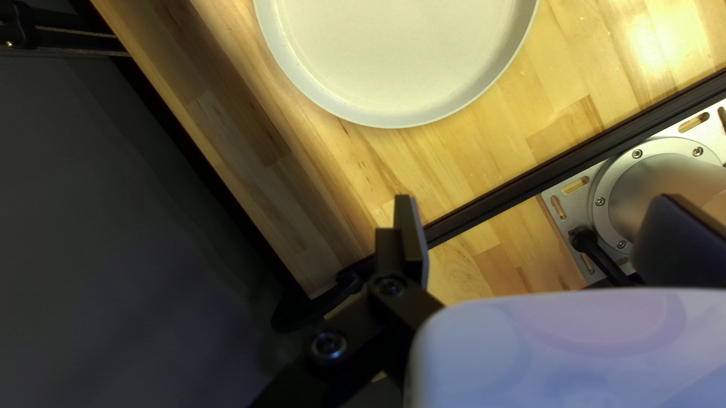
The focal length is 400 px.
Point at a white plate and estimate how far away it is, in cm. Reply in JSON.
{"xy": [391, 61], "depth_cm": 38.2}
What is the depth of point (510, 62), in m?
0.380
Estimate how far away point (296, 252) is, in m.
0.462
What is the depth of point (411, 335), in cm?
9.0
